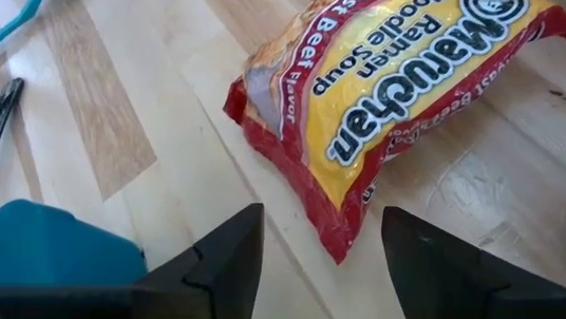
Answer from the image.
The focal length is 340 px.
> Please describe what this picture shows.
A packaged food item lies on a light wooden surface near the open black jaws of a gripper, with a teal object at the left edge.
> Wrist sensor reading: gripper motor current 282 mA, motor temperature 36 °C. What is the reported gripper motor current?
282 mA
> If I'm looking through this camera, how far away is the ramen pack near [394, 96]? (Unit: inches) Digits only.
4.7
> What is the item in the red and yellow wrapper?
A packet of ramen noodle soup
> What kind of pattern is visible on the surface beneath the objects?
Wood grain in light and darker strips
